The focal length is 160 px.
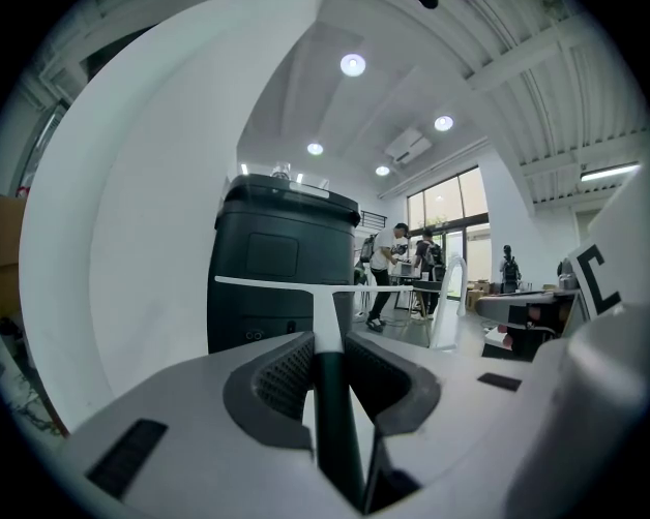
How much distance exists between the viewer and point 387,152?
4.418 m

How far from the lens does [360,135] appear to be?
4.056 meters

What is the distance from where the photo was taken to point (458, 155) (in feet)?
10.624

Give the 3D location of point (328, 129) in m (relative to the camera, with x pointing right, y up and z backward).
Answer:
(0.102, 4.016, -4.004)

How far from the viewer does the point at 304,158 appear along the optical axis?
4.862 metres

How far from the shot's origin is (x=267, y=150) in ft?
14.418

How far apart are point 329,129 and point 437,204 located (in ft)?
14.780

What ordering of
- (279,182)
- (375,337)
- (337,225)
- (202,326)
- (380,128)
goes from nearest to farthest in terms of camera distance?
(375,337) → (202,326) → (279,182) → (337,225) → (380,128)

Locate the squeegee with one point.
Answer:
(331, 419)

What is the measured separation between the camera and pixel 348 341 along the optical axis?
0.326 ft

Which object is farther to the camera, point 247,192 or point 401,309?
point 401,309

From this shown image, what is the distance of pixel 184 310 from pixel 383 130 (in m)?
5.674

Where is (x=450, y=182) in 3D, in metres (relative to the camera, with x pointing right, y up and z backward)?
(4.388, 2.690, -4.248)

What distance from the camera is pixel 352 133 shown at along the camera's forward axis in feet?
13.325

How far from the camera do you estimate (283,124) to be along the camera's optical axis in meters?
3.824

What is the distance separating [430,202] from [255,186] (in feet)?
21.685

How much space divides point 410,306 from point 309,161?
5352 millimetres

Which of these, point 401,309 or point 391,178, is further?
point 391,178
